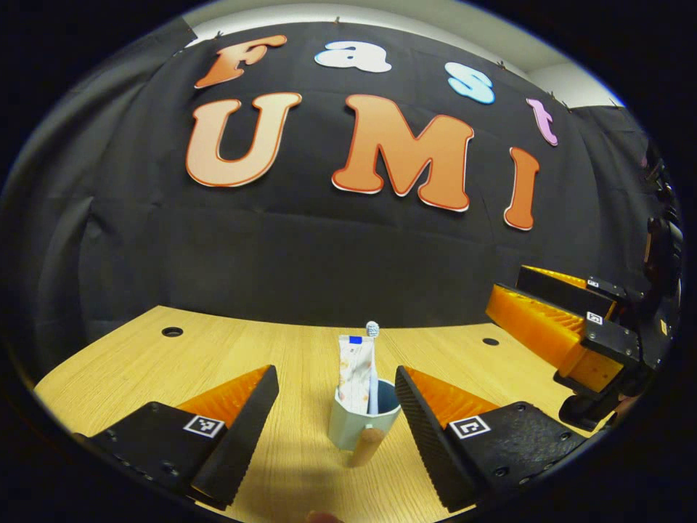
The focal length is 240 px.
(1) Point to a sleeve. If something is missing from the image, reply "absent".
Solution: absent
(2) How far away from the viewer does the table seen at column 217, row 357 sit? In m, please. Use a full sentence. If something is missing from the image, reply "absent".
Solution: From the lens, the table seen at column 217, row 357 is about 0.41 m away.
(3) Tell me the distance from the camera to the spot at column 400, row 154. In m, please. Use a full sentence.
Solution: Seen from the camera, the spot at column 400, row 154 lies at a depth of 0.57 m.
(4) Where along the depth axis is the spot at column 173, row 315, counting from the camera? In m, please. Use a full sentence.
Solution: In camera coordinates, the spot at column 173, row 315 has a depth of 0.54 m.
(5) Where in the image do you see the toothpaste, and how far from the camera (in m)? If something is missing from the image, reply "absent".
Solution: column 355, row 372, 0.23 m
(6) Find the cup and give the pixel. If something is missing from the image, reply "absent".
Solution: column 359, row 423
